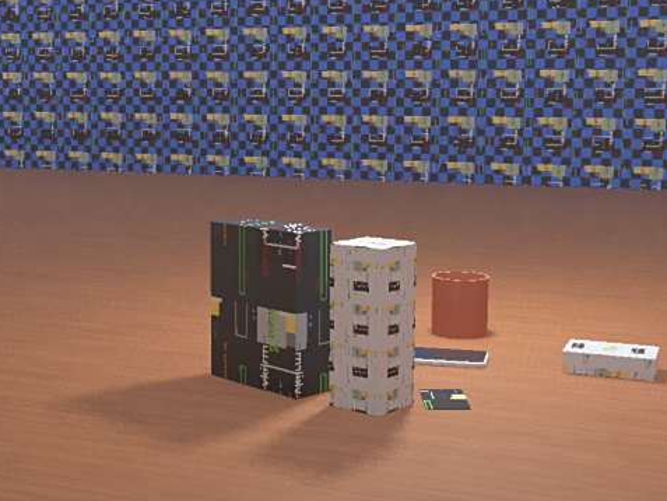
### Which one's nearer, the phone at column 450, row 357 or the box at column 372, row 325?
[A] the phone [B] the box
[B]

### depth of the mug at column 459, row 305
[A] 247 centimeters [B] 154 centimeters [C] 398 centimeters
[B]

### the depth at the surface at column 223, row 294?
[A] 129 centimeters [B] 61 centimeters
[A]

